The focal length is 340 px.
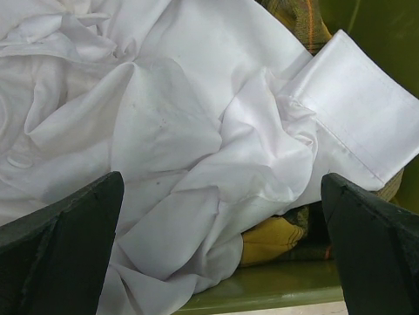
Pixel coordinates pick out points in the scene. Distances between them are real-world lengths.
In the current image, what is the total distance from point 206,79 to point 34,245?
0.177 meters

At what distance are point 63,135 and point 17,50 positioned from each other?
4.7 cm

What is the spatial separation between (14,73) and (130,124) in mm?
64

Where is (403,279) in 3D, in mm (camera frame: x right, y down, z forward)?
(47, 29, 82)

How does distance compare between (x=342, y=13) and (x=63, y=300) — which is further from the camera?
(x=342, y=13)

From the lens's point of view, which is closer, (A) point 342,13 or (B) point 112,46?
(B) point 112,46

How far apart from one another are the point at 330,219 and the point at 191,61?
151 millimetres

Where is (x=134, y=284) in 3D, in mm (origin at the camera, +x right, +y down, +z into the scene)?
(-31, 53, 147)

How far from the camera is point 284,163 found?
0.220 m

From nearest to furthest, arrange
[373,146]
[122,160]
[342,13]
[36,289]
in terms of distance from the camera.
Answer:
[36,289] < [122,160] < [373,146] < [342,13]

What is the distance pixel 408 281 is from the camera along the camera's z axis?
0.080 m

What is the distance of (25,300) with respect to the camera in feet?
0.263

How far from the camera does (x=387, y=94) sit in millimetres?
218

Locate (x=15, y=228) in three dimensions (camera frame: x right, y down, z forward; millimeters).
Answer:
(-50, 18, 90)

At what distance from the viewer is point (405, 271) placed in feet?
0.265

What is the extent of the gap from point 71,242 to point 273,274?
131 mm

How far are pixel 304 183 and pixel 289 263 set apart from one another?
0.056 m

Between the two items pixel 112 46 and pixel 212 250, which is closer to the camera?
pixel 212 250

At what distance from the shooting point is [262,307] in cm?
16.1

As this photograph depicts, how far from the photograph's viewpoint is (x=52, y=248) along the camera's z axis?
92mm

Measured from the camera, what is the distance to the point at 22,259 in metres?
0.078

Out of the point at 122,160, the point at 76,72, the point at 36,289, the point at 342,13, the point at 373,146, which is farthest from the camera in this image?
the point at 342,13

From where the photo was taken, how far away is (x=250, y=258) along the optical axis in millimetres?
222
